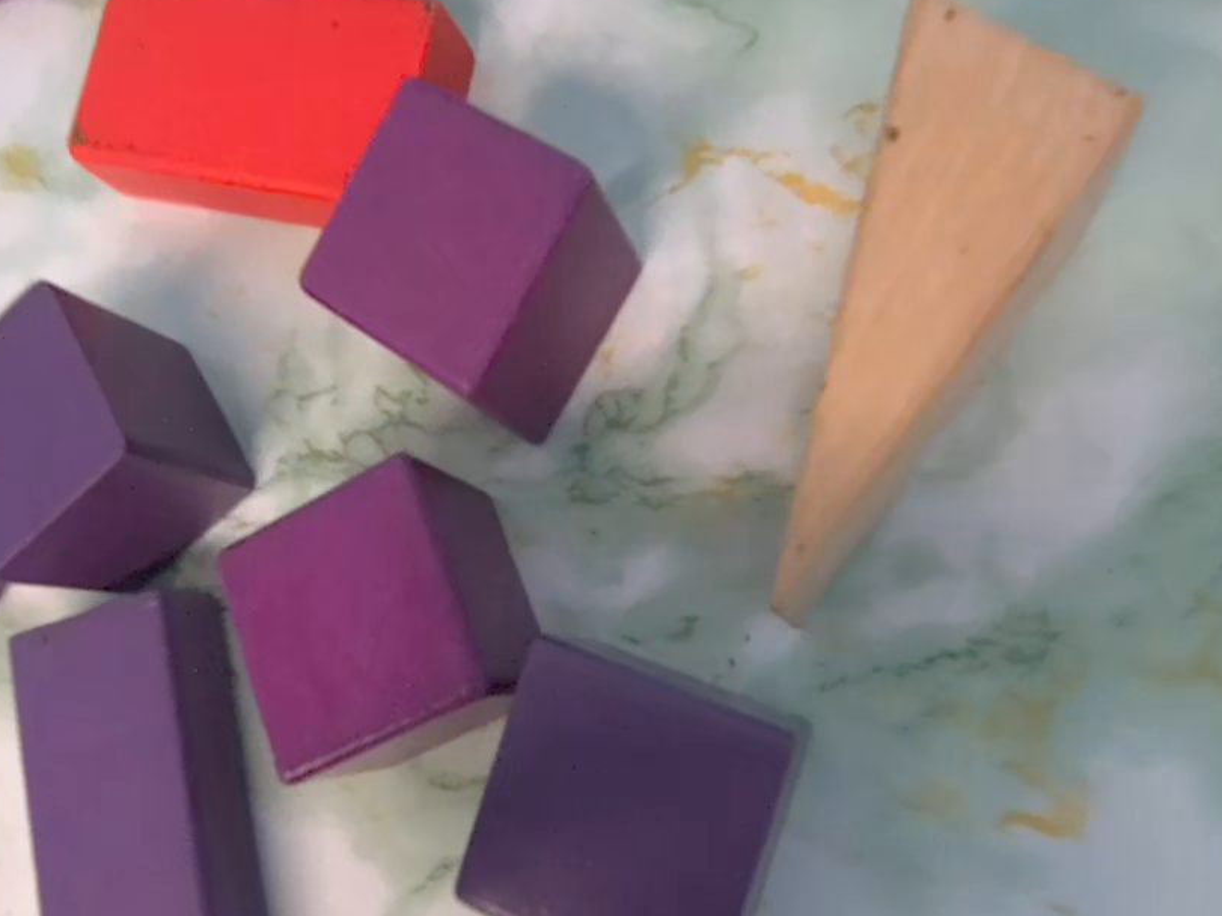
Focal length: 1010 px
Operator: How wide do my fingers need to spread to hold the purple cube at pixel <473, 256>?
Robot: 38 mm
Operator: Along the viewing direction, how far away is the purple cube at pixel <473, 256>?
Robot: 122 mm
